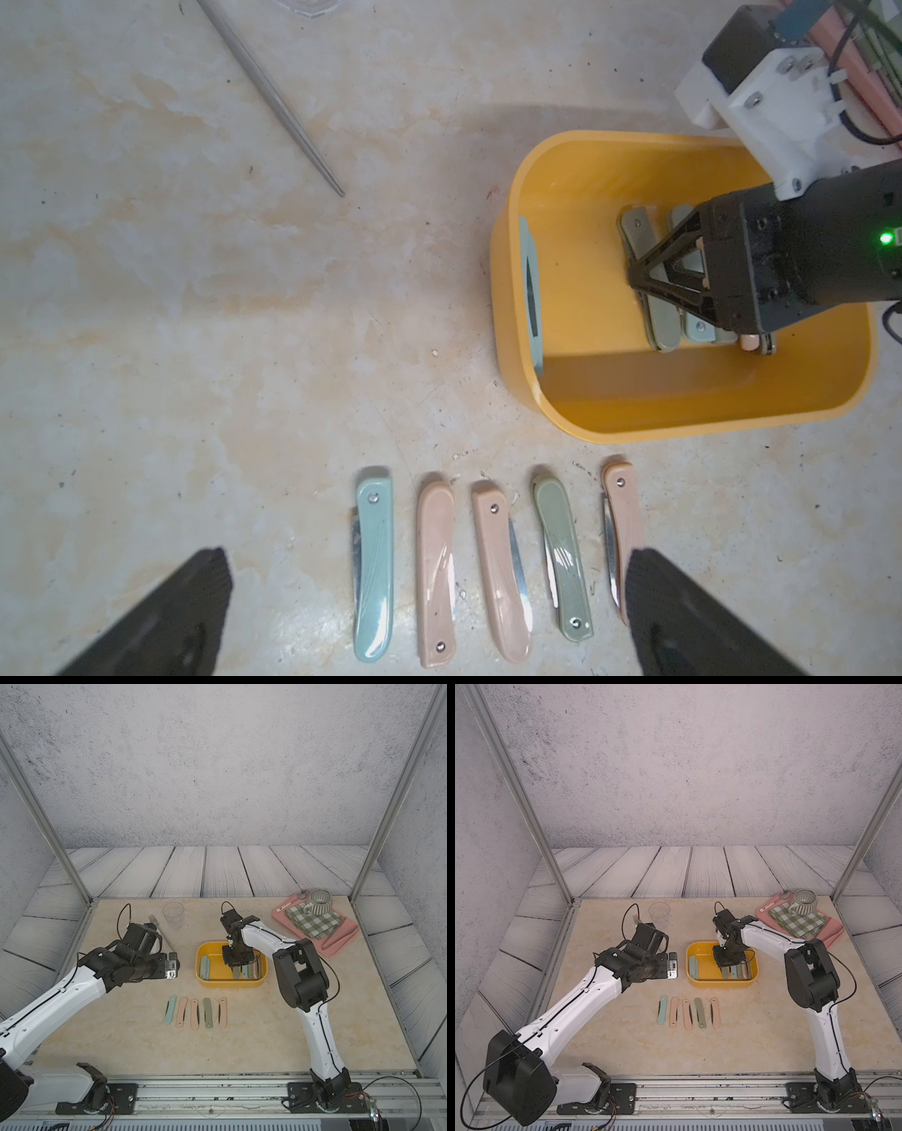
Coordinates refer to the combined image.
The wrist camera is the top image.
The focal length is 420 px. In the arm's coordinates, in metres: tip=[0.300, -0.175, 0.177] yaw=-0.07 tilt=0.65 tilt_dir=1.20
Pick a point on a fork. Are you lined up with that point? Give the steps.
Fork: at (242, 53)
Spot straight below the gripper: (347, 442)
Offset right in the picture ≈ -0.072 m
Offset up in the picture ≈ 0.227 m
Picture right, in the arm's axes = (cos(yaw), sin(yaw)) = (cos(-0.07), sin(-0.07)) = (0.998, -0.070)
Picture up, in the arm's axes = (-sin(yaw), cos(yaw)) = (0.070, 0.998)
Move = offset right * picture right + offset up * picture up = -0.072 * (0.998, -0.070) + 0.227 * (0.070, 0.998) = (-0.056, 0.232) m
Target = tip + move = (0.300, -0.175) + (-0.056, 0.232) = (0.244, 0.057) m
Length of the move = sqrt((-0.056)^2 + 0.232^2) = 0.239 m
Lined up (within 0.02 m)? 0.239 >= 0.02, so no
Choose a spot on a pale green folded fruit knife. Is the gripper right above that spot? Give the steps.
Pale green folded fruit knife: at (662, 321)
Spot straight below the gripper: (347, 442)
Offset right in the picture ≈ 0.214 m
Offset up in the picture ≈ 0.073 m
Picture right, in the arm's axes = (cos(yaw), sin(yaw)) = (cos(-0.07), sin(-0.07)) = (0.998, -0.070)
Picture up, in the arm's axes = (-sin(yaw), cos(yaw)) = (0.070, 0.998)
Move = offset right * picture right + offset up * picture up = 0.214 * (0.998, -0.070) + 0.073 * (0.070, 0.998) = (0.219, 0.058) m
Target = tip + move = (0.300, -0.175) + (0.219, 0.058) = (0.519, -0.117) m
Length of the move = sqrt(0.219^2 + 0.058^2) = 0.227 m
Lined up (within 0.02 m)? 0.227 >= 0.02, so no
